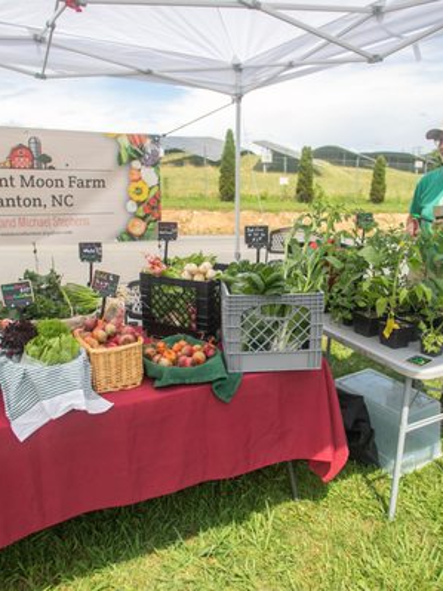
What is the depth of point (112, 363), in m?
1.673
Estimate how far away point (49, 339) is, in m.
1.603
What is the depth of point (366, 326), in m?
2.201
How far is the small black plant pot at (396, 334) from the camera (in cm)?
208.4
